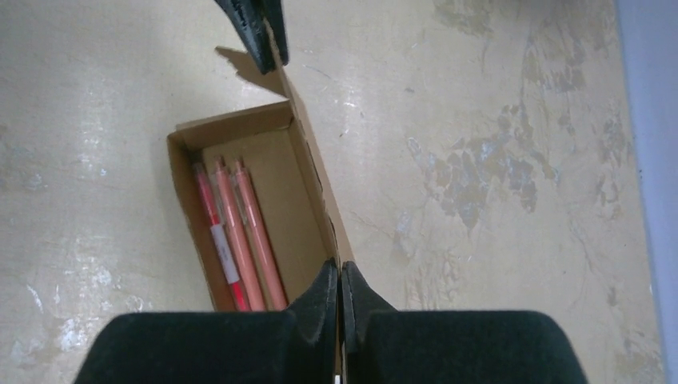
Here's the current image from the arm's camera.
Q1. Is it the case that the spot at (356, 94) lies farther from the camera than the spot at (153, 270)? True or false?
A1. true

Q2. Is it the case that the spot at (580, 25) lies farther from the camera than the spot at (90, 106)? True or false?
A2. true

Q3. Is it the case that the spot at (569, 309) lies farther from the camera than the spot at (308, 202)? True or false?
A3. true

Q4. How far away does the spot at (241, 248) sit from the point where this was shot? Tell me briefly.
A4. Depth: 287 millimeters.

